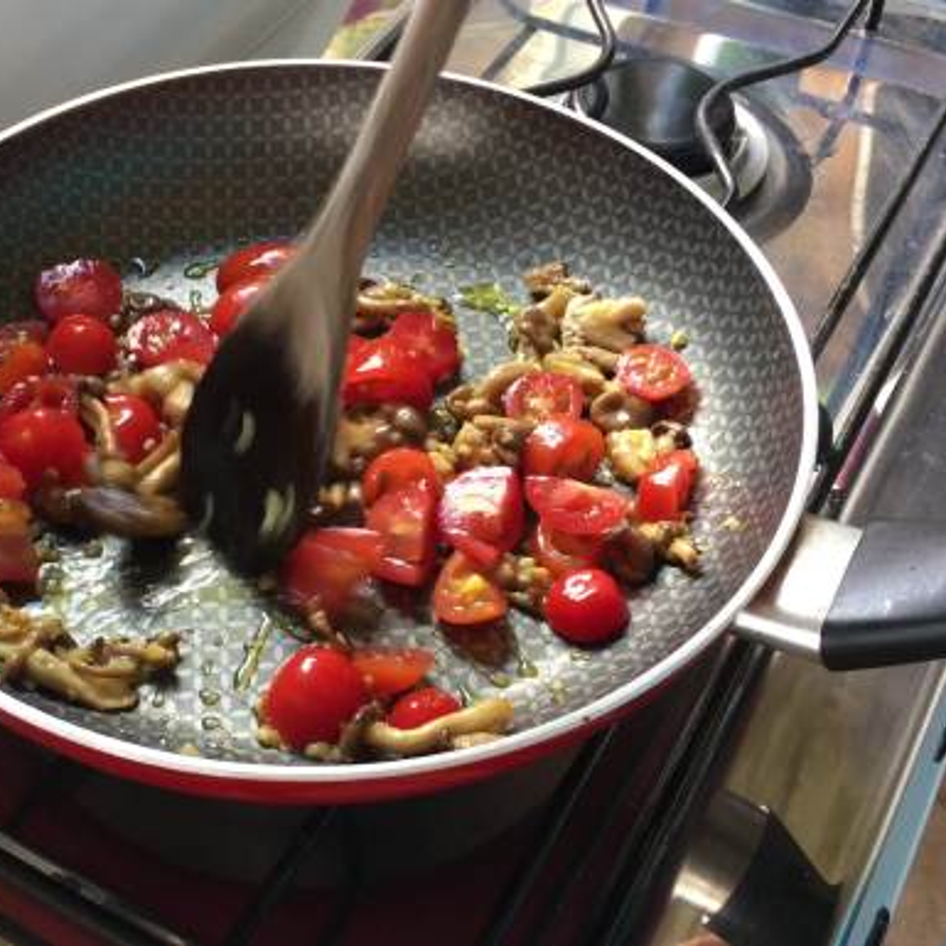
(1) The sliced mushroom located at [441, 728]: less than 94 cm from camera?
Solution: yes
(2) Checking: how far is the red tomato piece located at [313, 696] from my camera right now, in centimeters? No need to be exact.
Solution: around 58 cm
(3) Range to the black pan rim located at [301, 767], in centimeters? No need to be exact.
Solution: around 53 cm
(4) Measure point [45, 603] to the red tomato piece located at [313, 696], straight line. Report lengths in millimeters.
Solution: around 94 mm
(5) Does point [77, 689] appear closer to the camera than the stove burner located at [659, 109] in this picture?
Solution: yes
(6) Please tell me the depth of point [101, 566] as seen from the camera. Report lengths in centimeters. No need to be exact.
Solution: around 63 cm
